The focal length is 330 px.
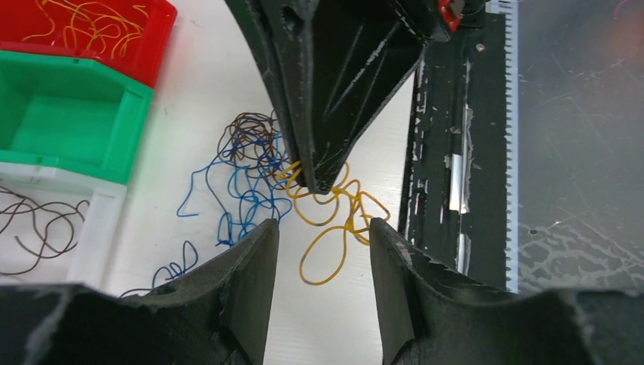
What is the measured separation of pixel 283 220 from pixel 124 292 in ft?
0.622

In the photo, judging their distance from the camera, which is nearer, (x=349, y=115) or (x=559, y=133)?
(x=349, y=115)

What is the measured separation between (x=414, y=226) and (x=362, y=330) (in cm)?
12.6

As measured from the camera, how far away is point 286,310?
35.3 cm

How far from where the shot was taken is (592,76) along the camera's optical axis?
42.8 centimetres

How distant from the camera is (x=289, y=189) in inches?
15.23

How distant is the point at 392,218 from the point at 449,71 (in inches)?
8.37

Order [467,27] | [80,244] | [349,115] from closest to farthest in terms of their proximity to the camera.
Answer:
1. [349,115]
2. [80,244]
3. [467,27]

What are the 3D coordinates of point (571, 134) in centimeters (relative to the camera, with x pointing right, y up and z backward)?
(30.4, 6.1, -40.5)

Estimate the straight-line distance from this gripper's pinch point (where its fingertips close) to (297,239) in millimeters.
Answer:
230

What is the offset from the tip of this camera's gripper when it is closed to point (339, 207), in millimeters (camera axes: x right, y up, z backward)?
(17, -9, -233)

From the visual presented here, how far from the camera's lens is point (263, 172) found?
391 mm

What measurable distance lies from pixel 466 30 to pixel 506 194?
23.1 cm

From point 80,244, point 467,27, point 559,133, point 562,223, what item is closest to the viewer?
point 80,244

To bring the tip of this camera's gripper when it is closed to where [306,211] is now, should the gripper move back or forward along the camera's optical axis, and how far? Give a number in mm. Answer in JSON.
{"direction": "forward", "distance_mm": 231}

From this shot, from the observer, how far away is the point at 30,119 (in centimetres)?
40.9

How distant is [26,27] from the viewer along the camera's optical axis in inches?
15.67

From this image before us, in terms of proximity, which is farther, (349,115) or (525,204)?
(525,204)

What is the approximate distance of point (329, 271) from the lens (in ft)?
1.192

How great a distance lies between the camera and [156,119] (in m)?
0.412

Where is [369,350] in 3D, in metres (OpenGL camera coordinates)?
(0.044, -0.175, -0.342)

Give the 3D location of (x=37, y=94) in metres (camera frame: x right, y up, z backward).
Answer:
(-0.370, 0.113, -0.415)

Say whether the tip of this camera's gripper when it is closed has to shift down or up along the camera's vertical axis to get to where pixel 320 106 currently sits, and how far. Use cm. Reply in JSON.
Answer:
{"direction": "up", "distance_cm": 4.7}

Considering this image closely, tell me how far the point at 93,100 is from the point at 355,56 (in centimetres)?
42.7

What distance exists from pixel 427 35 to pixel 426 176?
27.9cm

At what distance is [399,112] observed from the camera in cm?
41.5

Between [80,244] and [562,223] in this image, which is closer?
[80,244]
